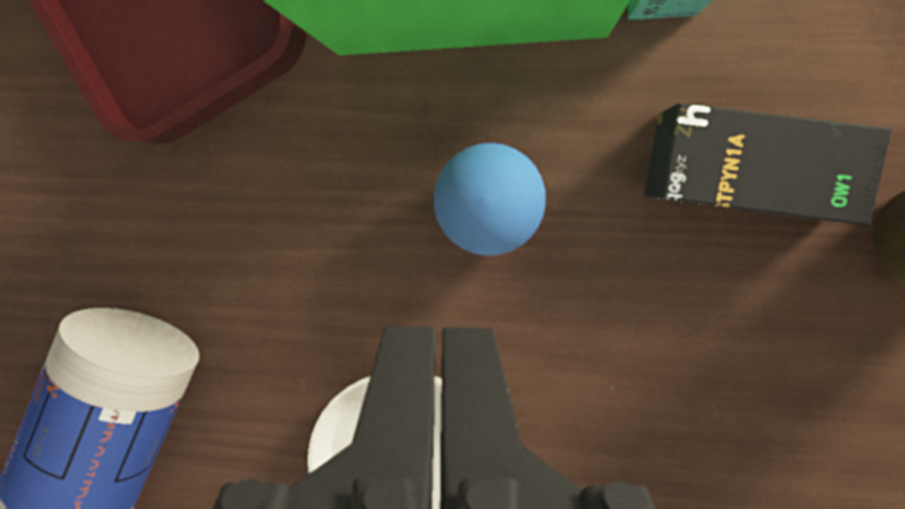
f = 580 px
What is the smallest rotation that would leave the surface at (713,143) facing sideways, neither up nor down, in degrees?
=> 90
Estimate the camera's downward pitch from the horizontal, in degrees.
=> 81
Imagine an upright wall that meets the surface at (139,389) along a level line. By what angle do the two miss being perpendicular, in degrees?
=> 46
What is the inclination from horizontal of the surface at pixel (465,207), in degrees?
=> 21
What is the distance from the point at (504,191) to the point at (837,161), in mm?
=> 107
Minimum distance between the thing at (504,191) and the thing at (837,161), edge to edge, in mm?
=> 38
